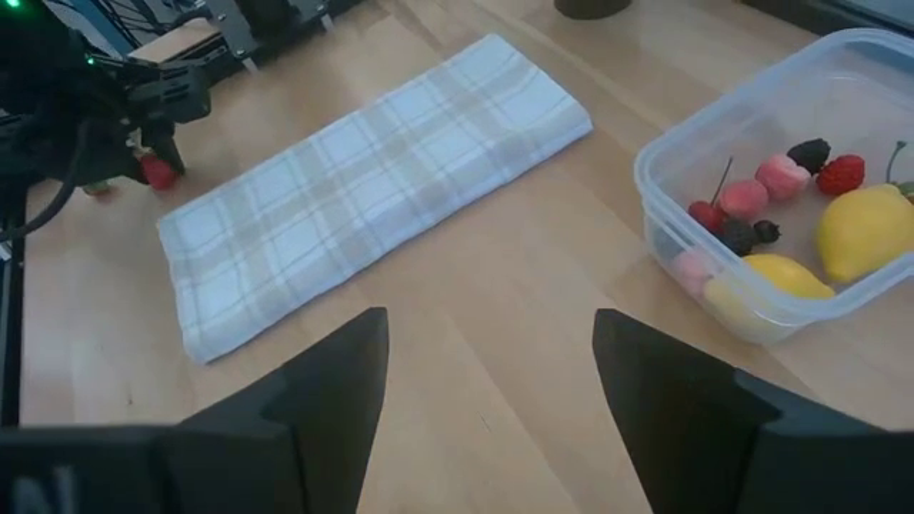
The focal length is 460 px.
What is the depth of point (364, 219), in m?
0.361
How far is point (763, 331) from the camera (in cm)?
25.4
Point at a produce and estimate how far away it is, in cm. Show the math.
Location: (744, 194)
Edges: (728, 214), (760, 183)
Span in the image = √((760 − 728)² + (214 − 183)²) = 45 px
True span ≈ 3.0 cm
Distance = focal length × true span ÷ span in the image = 460 × 3.0 ÷ 45 = 30.7 cm
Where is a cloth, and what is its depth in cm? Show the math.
Location: (267, 242)
Edges: (177, 296), (544, 73)
Span in the image = √((544 − 177)² + (296 − 73)²) = 429 px
True span ≈ 35.6 cm
Distance = focal length × true span ÷ span in the image = 460 × 35.6 ÷ 429 = 38.2 cm
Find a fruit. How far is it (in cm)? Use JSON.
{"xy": [843, 176], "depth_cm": 29.0}
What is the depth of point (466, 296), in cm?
33.1
